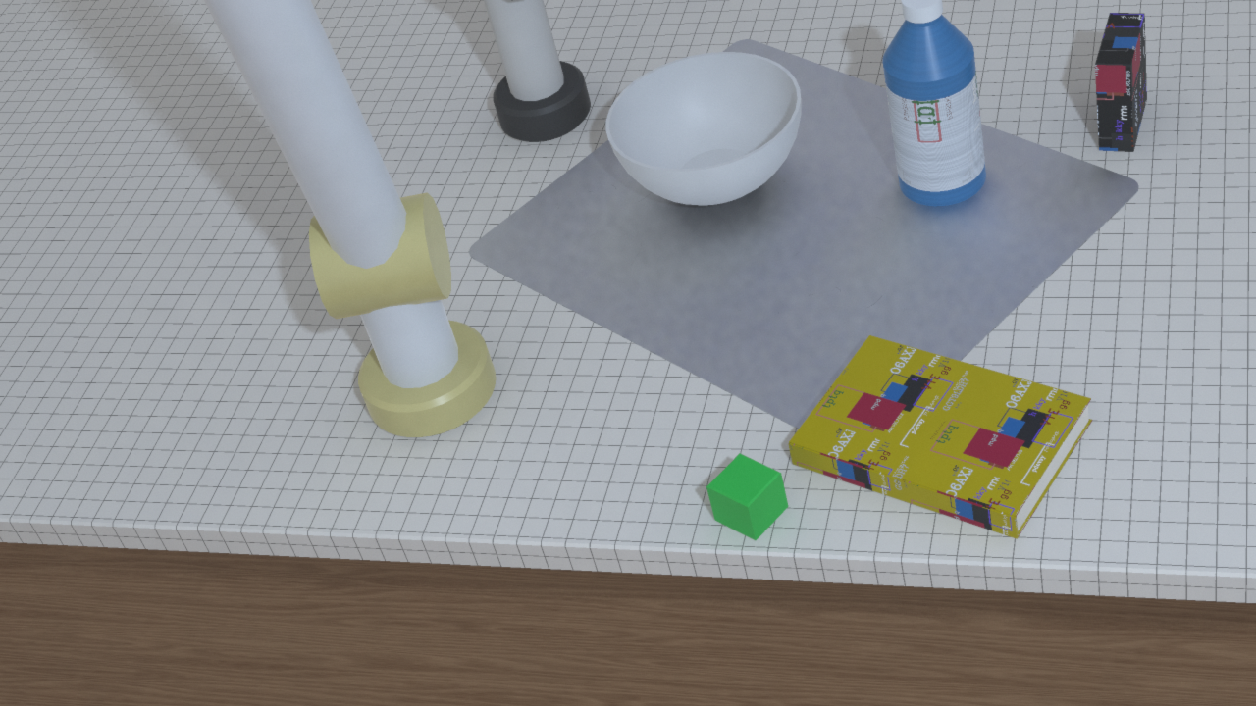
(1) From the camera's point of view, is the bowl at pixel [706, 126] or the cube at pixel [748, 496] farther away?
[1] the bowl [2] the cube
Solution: 1
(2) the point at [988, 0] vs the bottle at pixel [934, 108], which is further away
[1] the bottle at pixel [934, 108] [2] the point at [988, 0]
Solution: 2
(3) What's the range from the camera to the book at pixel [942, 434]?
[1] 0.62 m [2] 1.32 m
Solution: 2
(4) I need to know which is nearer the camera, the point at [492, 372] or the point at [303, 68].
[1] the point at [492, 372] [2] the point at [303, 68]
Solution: 2
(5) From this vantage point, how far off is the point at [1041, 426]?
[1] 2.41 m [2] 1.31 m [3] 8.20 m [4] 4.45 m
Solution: 2
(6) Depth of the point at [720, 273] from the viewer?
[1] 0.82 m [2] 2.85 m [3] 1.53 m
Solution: 3
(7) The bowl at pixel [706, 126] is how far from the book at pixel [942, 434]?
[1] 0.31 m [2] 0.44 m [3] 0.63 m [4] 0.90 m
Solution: 2
